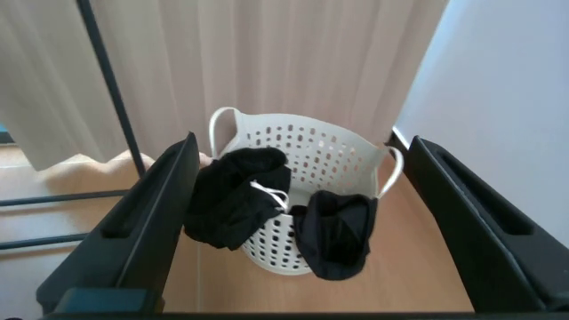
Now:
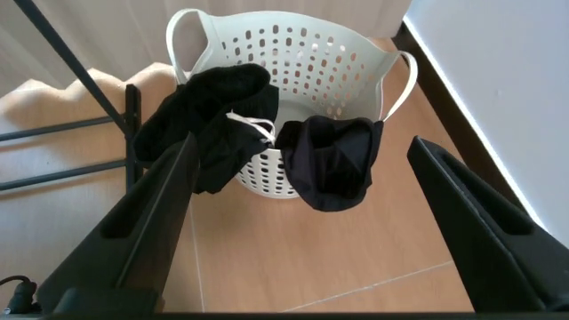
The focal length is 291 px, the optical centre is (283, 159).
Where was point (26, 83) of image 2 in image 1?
[74, 156]
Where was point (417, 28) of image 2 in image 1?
[405, 136]
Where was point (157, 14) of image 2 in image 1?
[196, 111]
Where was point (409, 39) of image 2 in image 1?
[398, 143]
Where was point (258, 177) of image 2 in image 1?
[268, 246]
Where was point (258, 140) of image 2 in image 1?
[273, 208]
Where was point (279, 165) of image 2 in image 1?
[289, 233]
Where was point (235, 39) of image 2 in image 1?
[257, 132]
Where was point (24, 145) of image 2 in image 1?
[57, 208]
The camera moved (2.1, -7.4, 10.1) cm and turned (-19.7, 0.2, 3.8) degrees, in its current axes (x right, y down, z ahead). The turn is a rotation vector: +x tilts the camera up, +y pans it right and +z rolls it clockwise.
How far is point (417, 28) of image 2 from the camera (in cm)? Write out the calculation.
Same point in image 1: (405, 136)
Lens distortion: small
Corrected for the turn = (405, 136) rotated by (19.7, -0.2, -3.8) degrees = (410, 19)
Shift in y = 19 − 28 = -9 px, too small to triangulate
Depth by eye ≈ 100.5 cm
